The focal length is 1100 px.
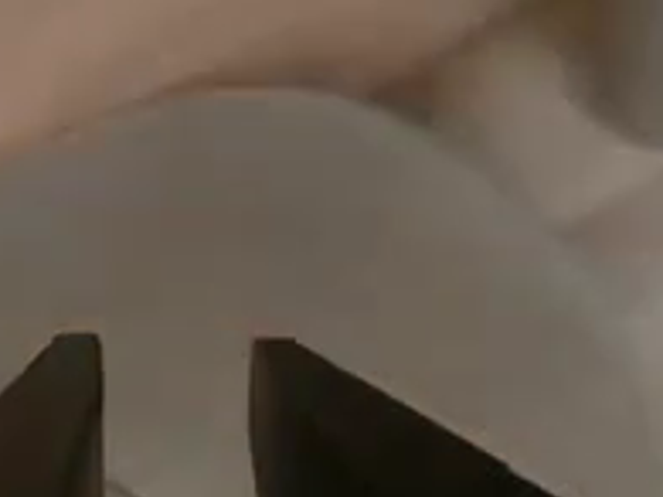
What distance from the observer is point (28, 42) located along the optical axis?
0.18 metres

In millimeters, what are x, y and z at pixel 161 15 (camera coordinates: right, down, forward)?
(-29, -40, 185)

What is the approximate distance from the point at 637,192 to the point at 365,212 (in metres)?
0.06

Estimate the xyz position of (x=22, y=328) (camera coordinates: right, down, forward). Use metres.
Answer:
(-0.057, 0.015, 0.200)

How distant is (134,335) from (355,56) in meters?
0.06

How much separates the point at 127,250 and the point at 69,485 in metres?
0.13

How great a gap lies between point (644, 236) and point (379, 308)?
2.45 inches

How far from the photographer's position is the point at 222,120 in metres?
0.20

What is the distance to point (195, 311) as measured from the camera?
20.2 centimetres

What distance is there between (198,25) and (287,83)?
0.064 feet

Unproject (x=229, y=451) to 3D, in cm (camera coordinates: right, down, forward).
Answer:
(-1.9, 3.7, 20.6)

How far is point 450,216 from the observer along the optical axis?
21.0 cm

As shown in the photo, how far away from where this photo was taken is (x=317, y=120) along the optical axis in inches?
7.77

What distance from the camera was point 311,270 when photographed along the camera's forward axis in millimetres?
204

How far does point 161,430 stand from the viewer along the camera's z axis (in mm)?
203

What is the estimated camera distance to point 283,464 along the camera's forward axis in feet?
0.31

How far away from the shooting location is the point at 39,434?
0.264 ft
